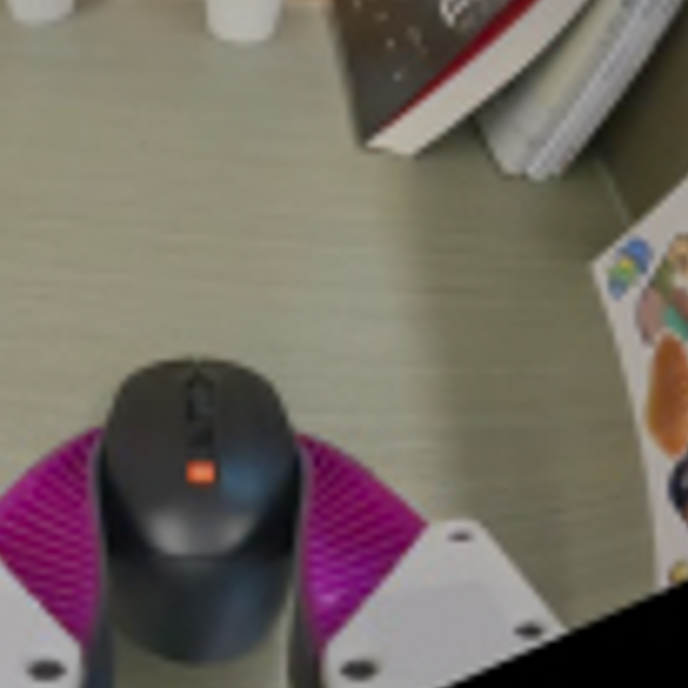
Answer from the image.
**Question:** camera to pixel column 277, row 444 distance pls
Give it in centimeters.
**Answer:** Pixel column 277, row 444 appears at a camera distance of 13.7 cm.

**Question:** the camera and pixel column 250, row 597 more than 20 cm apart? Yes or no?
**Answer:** no

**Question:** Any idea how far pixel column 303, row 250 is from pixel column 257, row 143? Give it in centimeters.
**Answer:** The distance of pixel column 303, row 250 from pixel column 257, row 143 is about 7.6 cm.

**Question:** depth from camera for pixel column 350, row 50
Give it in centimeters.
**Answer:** In this image, the depth of pixel column 350, row 50 is roughly 35.0 cm.

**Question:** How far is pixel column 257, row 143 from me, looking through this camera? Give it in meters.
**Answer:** Pixel column 257, row 143 has a depth from the camera of 0.301 m.

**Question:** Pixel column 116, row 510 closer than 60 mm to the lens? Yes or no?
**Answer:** no

